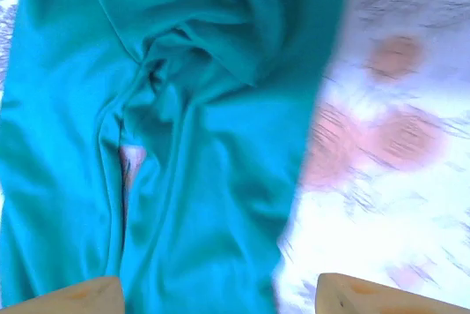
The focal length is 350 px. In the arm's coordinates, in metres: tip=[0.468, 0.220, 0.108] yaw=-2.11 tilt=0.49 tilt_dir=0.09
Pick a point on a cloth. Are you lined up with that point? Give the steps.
Cloth: pixel (184, 55)
Going straight down, the gripper lands at: (270, 219)
Error right in the picture ≈ -0.046 m
Error up in the picture ≈ 0.089 m
Picture right, in the arm's axes = (cos(yaw), sin(yaw)) = (cos(-2.11), sin(-2.11)) = (-0.513, -0.858)
Picture up, in the arm's axes = (-sin(yaw), cos(yaw)) = (0.858, -0.513)
Move = error right × picture right + error up × picture up = -0.046 × (-0.513, -0.858) + 0.089 × (0.858, -0.513) = (0.100, -0.006) m
Goal = tip + move = (0.468, 0.220) + (0.100, -0.006) = (0.568, 0.214) m
Length of the move = √(0.100² + (-0.006)²) = 0.100 m
Lined up (within 0.02 m)? 0.100 ≥ 0.02, so no
